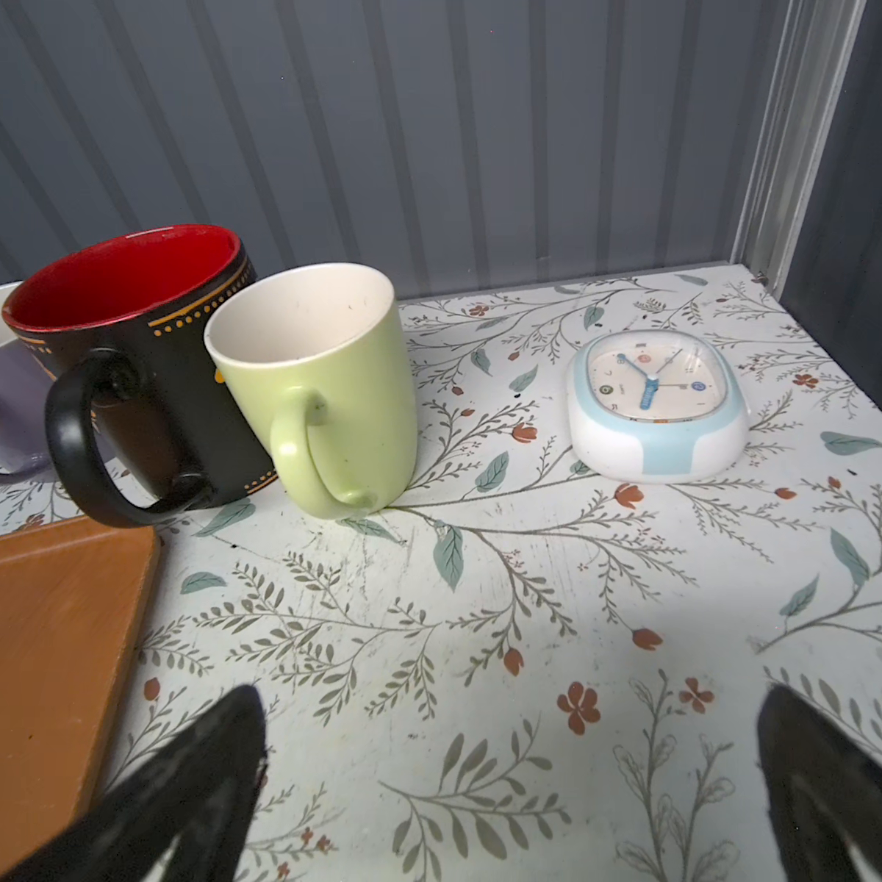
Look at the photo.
To carry something from the handle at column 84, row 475 over to the green mug, which direction in the camera image does the arm travel, left or right?
right
With scissors working down from the picture's top, which of the handle or the green mug do they reach first?
the green mug
If the left half of the photo were blacked out, could you still see the handle?
no
Plotting raw top-origin pixel (x, y) centers on a standard y-up chart, which point sits nearer the chart's top, the green mug or the handle?
the handle
